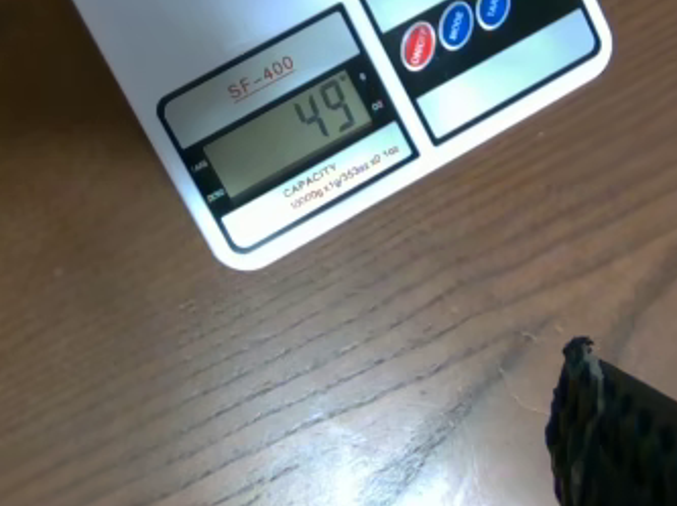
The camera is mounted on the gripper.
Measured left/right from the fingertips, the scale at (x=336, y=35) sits 0.029 metres to the right.
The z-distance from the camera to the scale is 0.213 metres.
